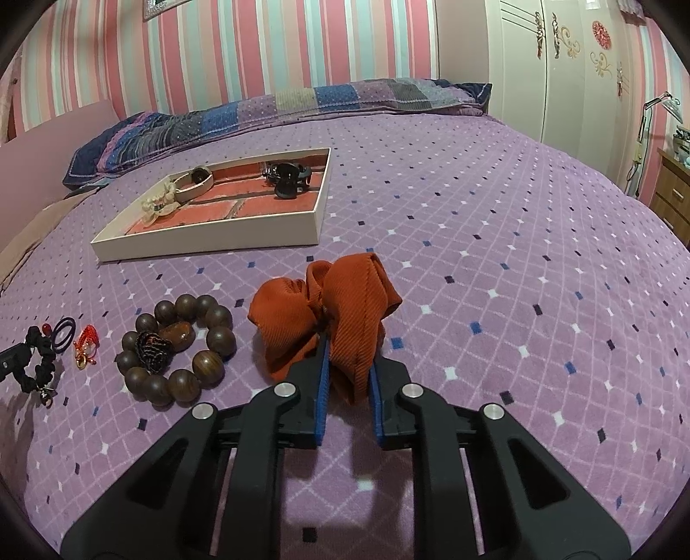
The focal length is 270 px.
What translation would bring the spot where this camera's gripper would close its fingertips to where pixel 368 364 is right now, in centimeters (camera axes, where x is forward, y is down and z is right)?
(-4.0, -0.5, 0.7)

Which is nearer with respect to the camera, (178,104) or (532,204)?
(532,204)

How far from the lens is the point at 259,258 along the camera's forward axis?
0.23m

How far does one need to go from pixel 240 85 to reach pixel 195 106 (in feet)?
1.09

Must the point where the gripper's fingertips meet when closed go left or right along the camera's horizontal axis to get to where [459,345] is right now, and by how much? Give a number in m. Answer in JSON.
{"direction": "right", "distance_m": 0.067}

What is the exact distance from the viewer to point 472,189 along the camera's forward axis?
0.32 m

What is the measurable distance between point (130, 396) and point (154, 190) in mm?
406

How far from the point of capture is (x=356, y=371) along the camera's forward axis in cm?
8.8

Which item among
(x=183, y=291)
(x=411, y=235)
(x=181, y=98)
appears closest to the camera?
(x=183, y=291)

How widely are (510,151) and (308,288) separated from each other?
0.61 metres

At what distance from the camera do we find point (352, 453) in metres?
0.10

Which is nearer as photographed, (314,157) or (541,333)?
(541,333)

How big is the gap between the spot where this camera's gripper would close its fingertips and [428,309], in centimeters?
7.0

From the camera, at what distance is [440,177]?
35.3cm

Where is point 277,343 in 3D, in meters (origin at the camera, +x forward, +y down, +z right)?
(0.111, 0.030, -0.029)

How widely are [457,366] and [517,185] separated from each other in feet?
1.11

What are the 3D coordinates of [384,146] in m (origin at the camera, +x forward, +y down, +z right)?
(0.499, -0.263, 0.083)

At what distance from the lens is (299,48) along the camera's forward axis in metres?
1.16

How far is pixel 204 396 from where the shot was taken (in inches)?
5.01

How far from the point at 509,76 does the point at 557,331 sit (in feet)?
4.51

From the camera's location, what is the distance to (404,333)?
0.16 meters

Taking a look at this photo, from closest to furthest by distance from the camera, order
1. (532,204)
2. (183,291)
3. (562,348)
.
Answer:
1. (562,348)
2. (183,291)
3. (532,204)

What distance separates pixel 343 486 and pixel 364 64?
5.963 feet

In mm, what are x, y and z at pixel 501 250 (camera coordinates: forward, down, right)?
(211, -21, 142)

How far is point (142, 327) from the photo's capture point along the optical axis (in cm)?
15.3

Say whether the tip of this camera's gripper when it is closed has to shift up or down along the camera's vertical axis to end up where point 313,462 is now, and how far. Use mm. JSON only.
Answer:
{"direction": "down", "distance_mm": 50}
